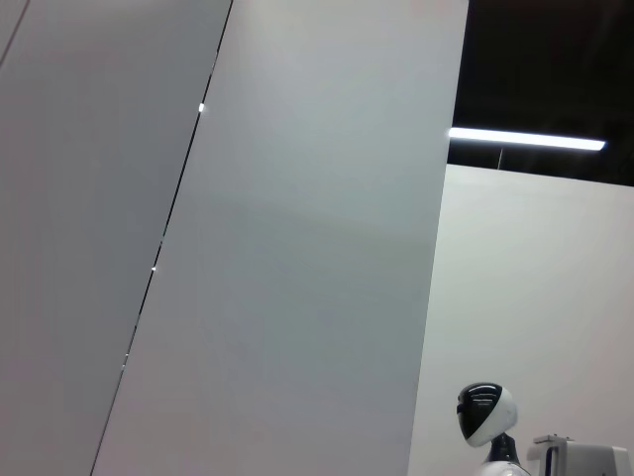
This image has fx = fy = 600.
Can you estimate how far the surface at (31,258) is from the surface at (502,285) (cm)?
259.2
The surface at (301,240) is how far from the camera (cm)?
90.2
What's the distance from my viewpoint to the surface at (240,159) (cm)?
95.4
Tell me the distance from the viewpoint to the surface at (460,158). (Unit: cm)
407.6
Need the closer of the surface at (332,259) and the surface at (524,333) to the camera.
surface at (332,259)
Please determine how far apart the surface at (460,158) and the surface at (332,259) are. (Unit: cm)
338.3
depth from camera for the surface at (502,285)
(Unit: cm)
289.9
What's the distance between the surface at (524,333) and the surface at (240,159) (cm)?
222.8
